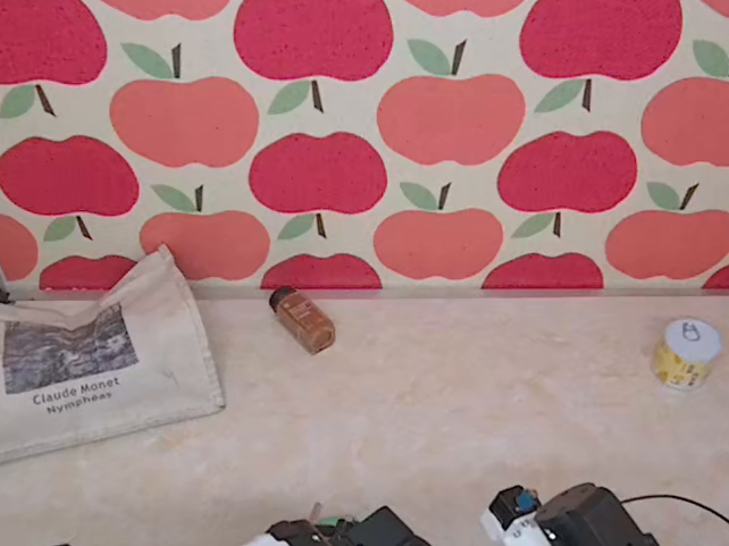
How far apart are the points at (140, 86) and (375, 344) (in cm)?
45.9
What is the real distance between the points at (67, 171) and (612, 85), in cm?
71.7
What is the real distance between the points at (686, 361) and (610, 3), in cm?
45.3
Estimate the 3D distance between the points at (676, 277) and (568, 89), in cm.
37.6
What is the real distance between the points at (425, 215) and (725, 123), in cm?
40.1
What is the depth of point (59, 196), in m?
1.166
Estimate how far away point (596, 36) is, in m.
0.989
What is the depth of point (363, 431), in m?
1.088
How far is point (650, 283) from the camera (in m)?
1.260
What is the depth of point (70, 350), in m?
1.066
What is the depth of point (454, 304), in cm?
123.5
